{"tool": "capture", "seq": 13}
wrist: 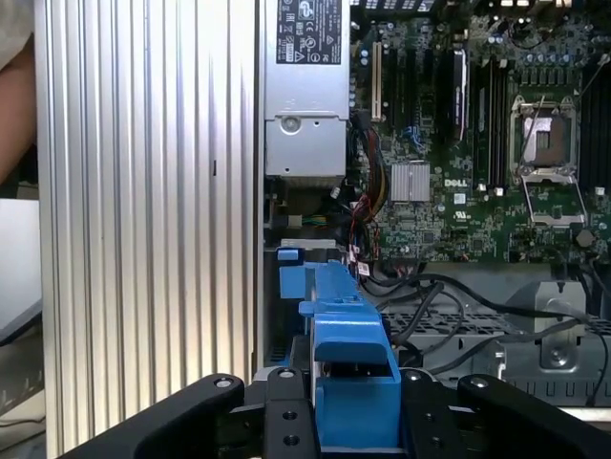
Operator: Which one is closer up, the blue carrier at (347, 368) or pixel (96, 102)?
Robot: The blue carrier at (347, 368) is nearer.
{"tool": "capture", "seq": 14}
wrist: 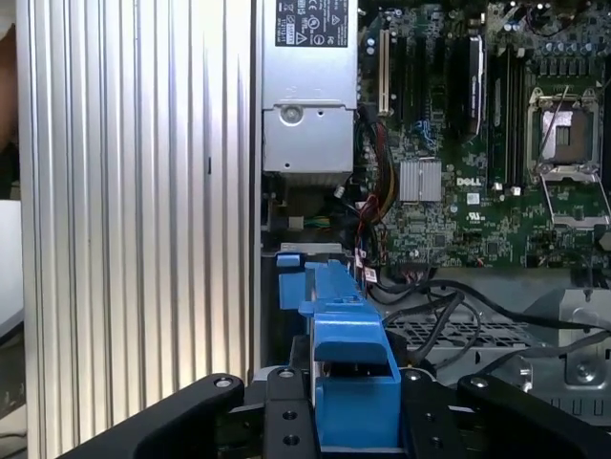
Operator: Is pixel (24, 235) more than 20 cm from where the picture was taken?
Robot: yep
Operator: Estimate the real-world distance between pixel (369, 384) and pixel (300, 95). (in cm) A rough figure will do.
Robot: Close to 21 cm.
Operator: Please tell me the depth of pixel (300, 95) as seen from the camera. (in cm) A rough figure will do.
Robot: The camera is 26 cm from pixel (300, 95).
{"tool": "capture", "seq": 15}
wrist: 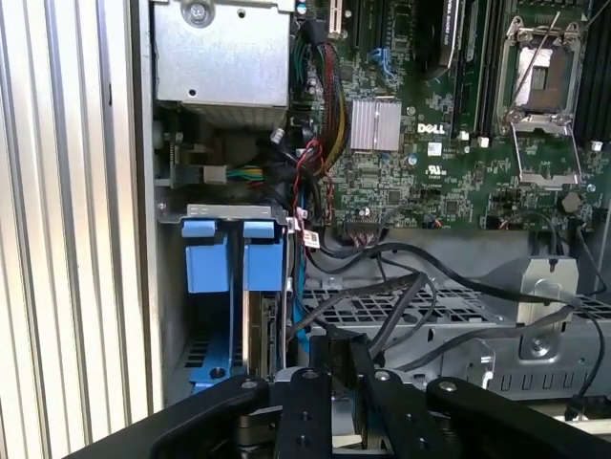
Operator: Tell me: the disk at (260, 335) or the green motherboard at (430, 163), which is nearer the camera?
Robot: The disk sits closer.
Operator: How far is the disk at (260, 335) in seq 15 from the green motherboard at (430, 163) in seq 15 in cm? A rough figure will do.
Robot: Best guess: 23 cm.
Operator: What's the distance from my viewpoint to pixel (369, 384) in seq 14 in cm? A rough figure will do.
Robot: Roughly 9 cm.
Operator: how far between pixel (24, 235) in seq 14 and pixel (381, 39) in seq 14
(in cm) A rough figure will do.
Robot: ~45 cm
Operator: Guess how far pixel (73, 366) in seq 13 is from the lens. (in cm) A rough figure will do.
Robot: Pixel (73, 366) in seq 13 sits about 46 cm away.
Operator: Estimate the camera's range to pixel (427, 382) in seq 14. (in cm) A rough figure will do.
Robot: Around 11 cm.
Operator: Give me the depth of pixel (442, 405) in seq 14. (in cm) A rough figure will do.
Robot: It's roughly 9 cm from the lens.
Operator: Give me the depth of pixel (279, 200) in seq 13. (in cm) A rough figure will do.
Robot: About 33 cm from the camera.
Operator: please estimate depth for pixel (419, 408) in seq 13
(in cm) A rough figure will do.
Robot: Roughly 9 cm from the viewpoint.
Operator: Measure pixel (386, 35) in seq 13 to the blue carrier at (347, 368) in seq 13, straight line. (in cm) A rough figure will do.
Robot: approx 43 cm
